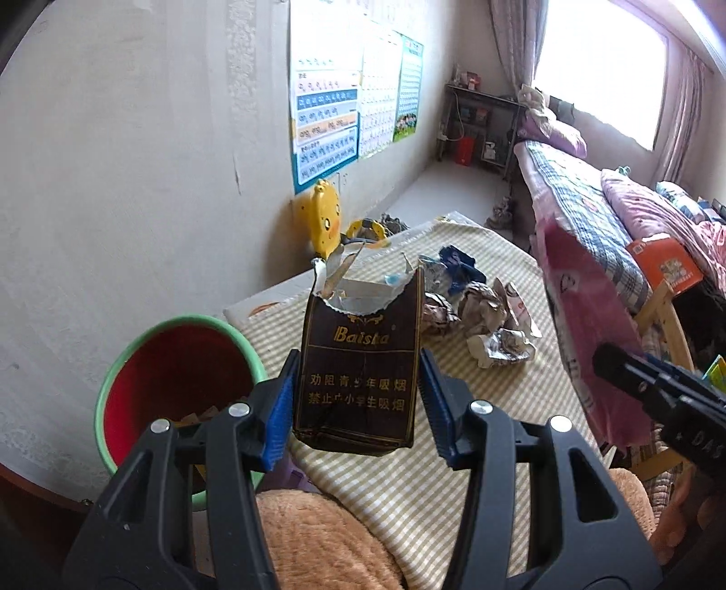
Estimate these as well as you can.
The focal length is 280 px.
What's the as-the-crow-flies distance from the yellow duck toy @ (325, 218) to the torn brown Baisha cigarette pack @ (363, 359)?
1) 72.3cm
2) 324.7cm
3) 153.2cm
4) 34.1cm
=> 1
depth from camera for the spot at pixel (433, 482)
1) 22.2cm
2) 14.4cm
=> 1
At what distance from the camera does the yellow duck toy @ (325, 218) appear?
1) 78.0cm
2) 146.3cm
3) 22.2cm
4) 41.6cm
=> 1
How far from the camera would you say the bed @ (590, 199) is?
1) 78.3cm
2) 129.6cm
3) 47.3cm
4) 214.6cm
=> 1
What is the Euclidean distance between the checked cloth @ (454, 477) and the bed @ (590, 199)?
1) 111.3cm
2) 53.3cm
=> 1
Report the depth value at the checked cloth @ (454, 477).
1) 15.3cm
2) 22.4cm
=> 2
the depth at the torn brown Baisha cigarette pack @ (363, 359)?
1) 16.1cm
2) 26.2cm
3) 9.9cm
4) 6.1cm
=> 3
